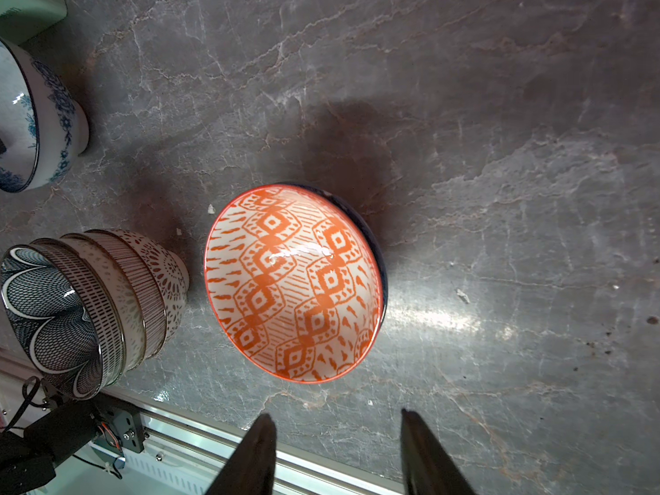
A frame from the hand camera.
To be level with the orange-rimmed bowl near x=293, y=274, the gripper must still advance 5 inches.
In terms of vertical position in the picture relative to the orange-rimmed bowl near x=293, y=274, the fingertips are further down.
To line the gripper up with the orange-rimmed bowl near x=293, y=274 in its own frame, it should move 1 inch left and 1 inch down.
